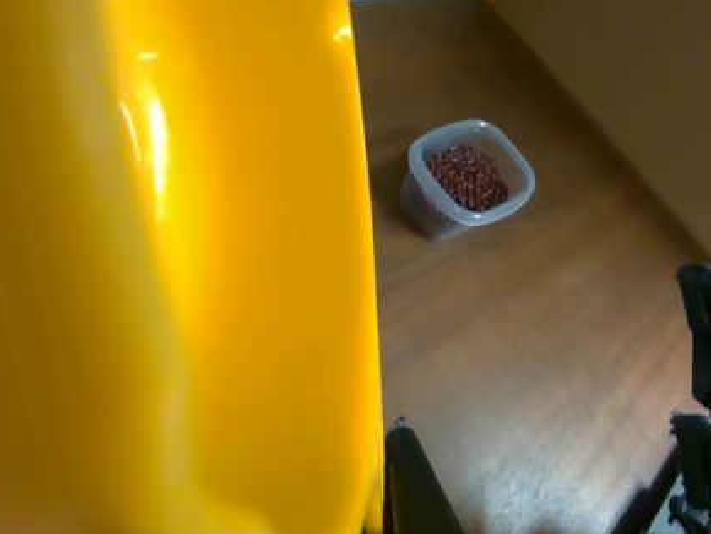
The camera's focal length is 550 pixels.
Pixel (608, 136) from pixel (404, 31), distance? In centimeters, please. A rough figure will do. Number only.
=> 40
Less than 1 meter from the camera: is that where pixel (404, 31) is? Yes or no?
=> yes
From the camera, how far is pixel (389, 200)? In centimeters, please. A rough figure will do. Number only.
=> 62
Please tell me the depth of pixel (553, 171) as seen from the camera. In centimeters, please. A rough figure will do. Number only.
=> 80
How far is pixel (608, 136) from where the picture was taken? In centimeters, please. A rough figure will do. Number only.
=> 92
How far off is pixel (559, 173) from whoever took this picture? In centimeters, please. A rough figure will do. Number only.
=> 80
